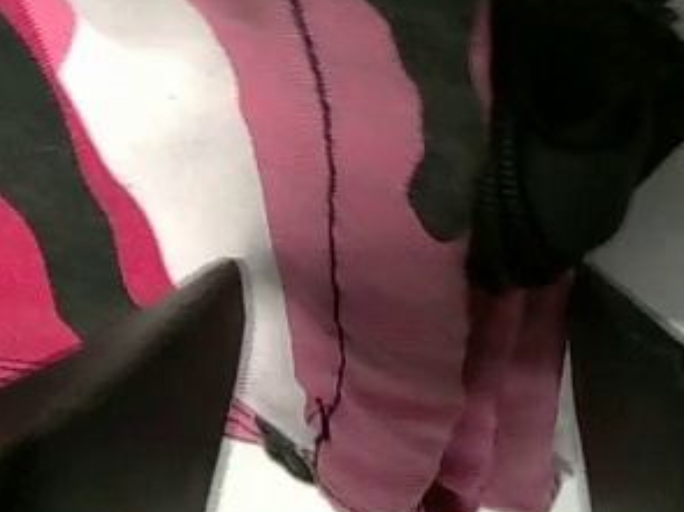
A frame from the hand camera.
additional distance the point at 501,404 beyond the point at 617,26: 3.6 centimetres
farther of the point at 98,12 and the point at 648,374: the point at 98,12
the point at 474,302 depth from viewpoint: 11.8 centimetres
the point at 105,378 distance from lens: 9.8 centimetres
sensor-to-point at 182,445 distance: 11.5 centimetres
